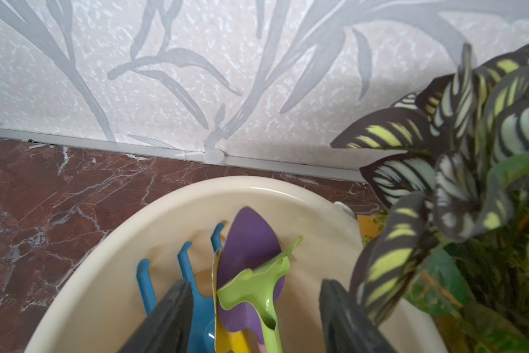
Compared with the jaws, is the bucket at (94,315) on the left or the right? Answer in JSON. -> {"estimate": "left"}
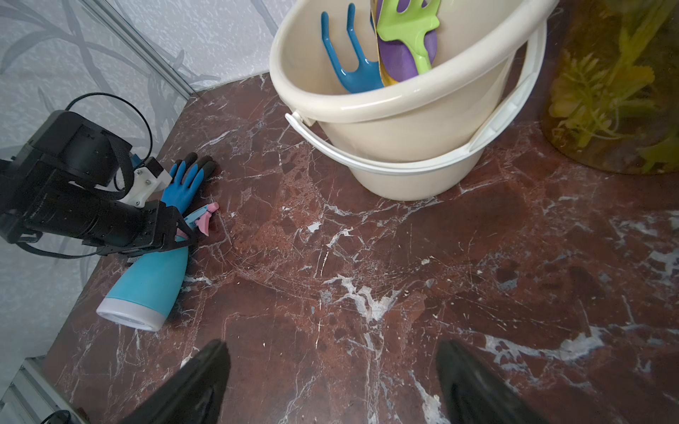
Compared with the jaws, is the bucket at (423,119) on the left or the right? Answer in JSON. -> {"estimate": "right"}
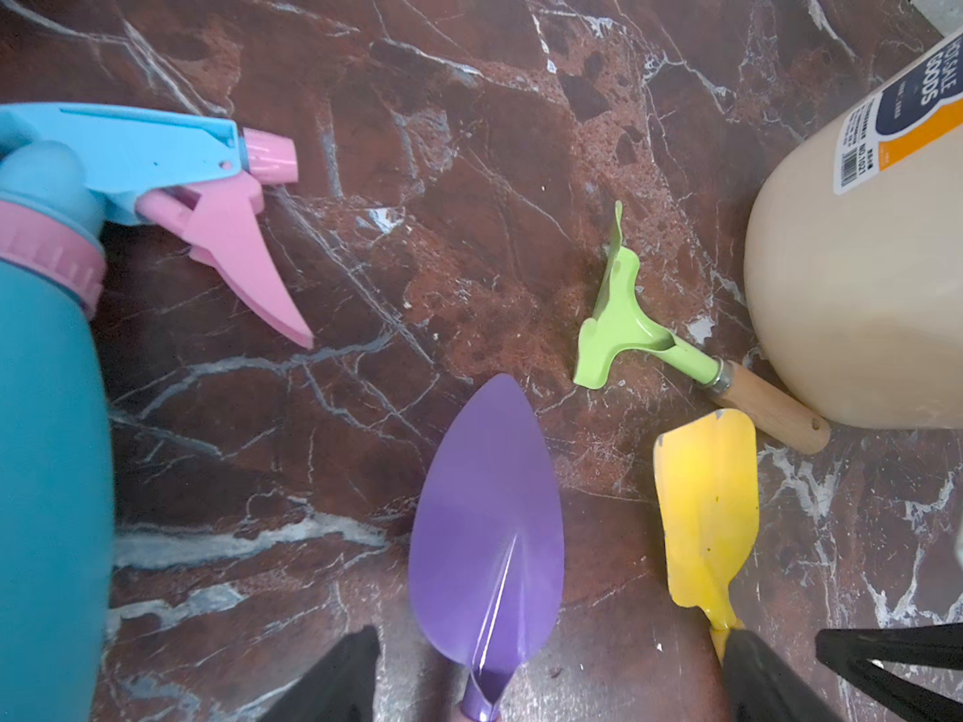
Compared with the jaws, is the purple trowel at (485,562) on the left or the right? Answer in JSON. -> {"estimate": "left"}
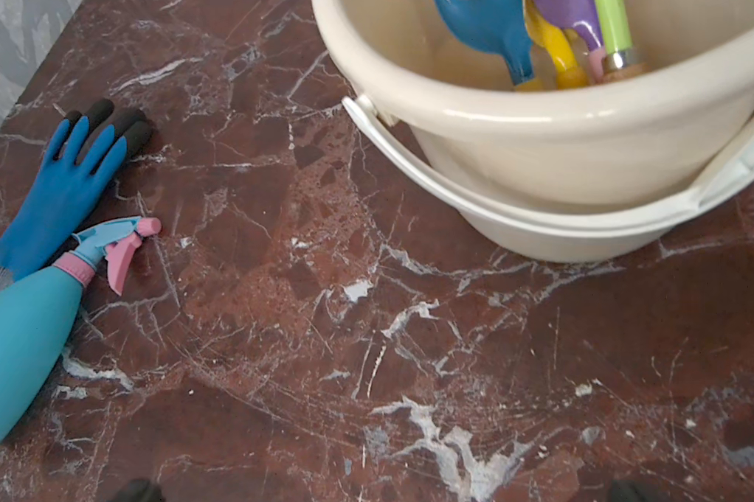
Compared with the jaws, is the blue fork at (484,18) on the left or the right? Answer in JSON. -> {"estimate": "right"}
